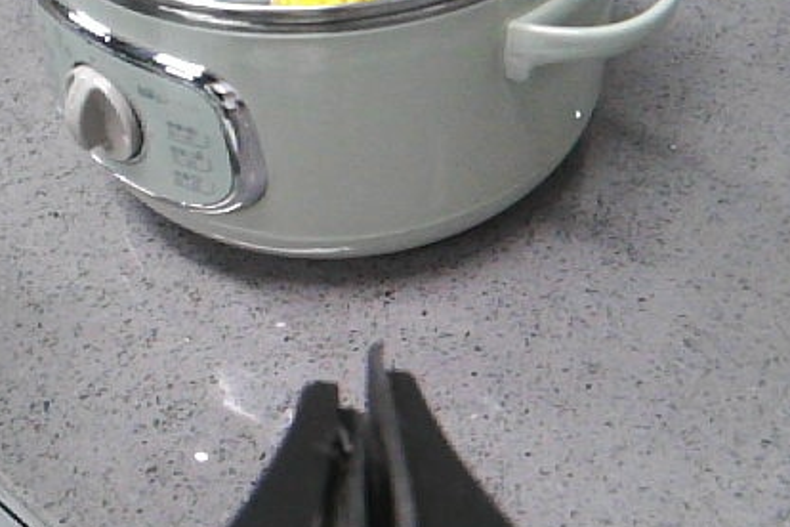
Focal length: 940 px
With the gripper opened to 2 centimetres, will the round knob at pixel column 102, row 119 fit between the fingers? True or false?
False
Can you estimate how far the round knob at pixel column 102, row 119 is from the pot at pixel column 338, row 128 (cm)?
9.4 centimetres
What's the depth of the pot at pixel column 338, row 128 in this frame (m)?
0.327 metres
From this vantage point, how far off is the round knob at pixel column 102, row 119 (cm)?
35.5 centimetres
